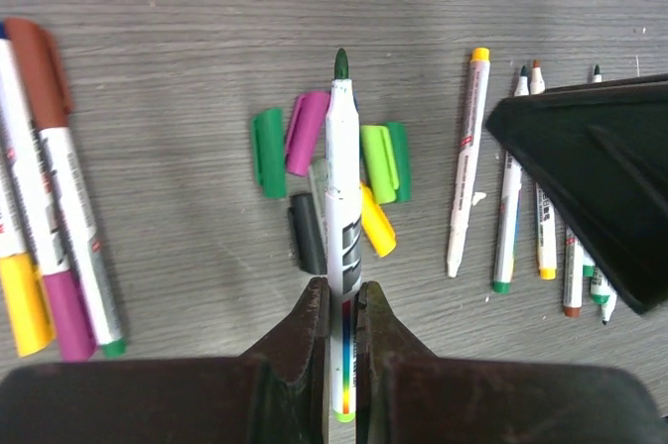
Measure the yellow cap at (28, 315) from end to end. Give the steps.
Real size ≈ 4.0 cm
Opposite edges: (14, 256), (37, 351)
Apparent size = √((37 − 14)² + (351 − 256)²) = 98 px
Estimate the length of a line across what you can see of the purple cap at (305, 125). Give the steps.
Real size ≈ 4.0 cm
Opposite edges: (290, 173), (316, 91)
Apparent size = √((316 − 290)² + (173 − 91)²) = 86 px
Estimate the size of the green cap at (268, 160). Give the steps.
Real size ≈ 4.0 cm
Opposite edges: (265, 110), (271, 197)
Apparent size = √((271 − 265)² + (197 − 110)²) = 87 px
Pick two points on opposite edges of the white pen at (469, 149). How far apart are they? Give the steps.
Real size ≈ 12.8 cm
Opposite edges: (453, 277), (482, 48)
Apparent size = √((482 − 453)² + (277 − 48)²) = 231 px
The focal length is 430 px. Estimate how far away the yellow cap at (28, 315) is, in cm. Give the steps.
Distance = focal length × real size / apparent size = 430 × 4.0 / 98 = 17.6 cm
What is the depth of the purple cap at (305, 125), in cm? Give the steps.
Distance = focal length × real size / apparent size = 430 × 4.0 / 86 = 20.0 cm
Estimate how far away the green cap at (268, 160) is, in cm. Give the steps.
Distance = focal length × real size / apparent size = 430 × 4.0 / 87 = 19.8 cm
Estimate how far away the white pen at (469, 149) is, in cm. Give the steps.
Distance = focal length × real size / apparent size = 430 × 12.8 / 231 = 23.8 cm
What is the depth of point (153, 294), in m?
0.198
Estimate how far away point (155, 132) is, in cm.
19.1
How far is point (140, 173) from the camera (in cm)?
19.1
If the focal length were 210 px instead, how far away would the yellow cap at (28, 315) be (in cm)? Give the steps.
Distance = focal length × real size / apparent size = 210 × 4.0 / 98 = 8.6 cm
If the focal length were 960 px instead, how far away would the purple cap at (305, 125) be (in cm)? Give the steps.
Distance = focal length × real size / apparent size = 960 × 4.0 / 86 = 44.7 cm
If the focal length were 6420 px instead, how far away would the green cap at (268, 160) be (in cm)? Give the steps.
Distance = focal length × real size / apparent size = 6420 × 4.0 / 87 = 295.2 cm
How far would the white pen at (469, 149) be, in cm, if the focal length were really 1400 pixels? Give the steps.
Distance = focal length × real size / apparent size = 1400 × 12.8 / 231 = 77.6 cm
